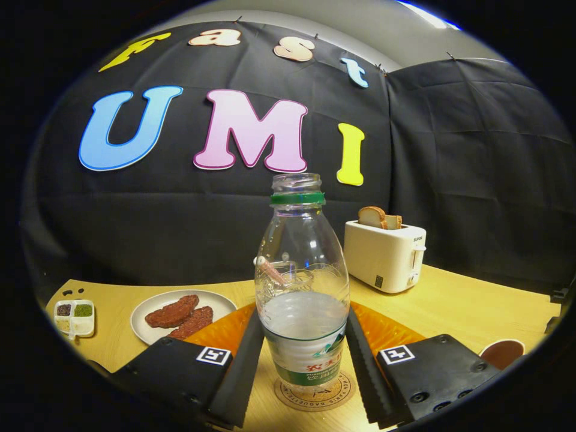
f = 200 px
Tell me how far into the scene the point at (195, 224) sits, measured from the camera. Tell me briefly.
The point at (195, 224) sits 443 millimeters from the camera.
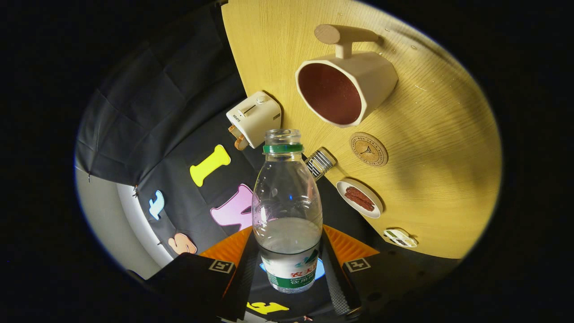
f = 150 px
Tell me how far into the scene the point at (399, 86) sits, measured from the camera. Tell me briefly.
The point at (399, 86) sits 117 millimeters from the camera.
